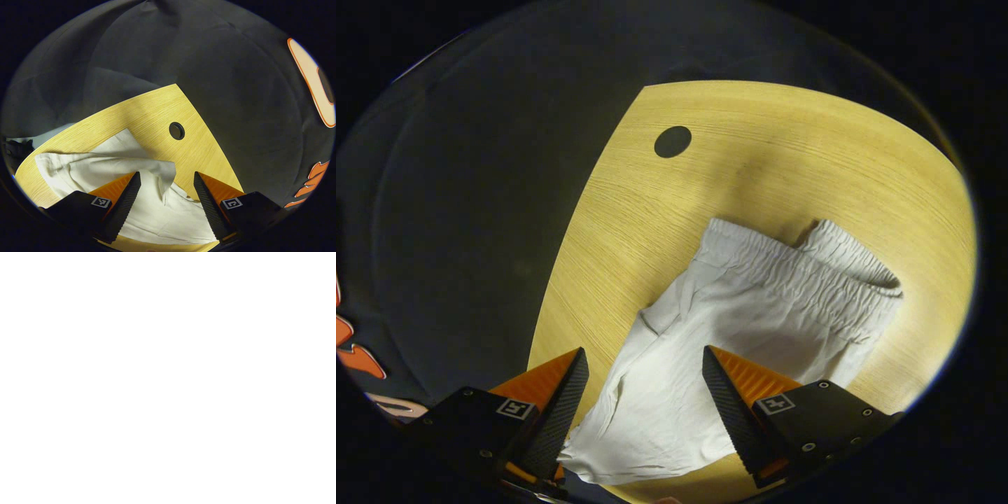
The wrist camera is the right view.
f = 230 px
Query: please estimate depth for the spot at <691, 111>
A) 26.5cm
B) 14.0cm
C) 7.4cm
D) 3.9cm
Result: A) 26.5cm
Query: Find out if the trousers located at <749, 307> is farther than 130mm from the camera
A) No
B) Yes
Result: B) Yes
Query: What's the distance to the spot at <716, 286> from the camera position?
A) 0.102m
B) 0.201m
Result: B) 0.201m
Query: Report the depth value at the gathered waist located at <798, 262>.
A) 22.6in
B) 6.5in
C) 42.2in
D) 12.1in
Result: B) 6.5in
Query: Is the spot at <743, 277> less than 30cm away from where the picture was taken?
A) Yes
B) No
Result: A) Yes
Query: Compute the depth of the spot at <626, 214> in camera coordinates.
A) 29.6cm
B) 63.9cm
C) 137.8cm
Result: A) 29.6cm
